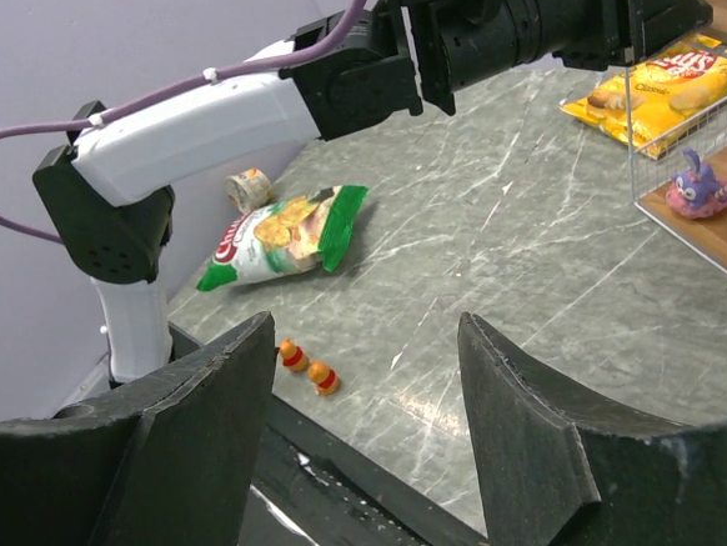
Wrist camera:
The spot at 244,185 has a depth from the camera of 91.9 cm.
The scene depth at the spot at 354,208 is 78.2 cm.
The z-distance from the camera to the spot at 360,214 is 82.4 cm.
The real-world distance between the spot at 718,211 and the spot at 360,214 is approximately 50.2 cm.
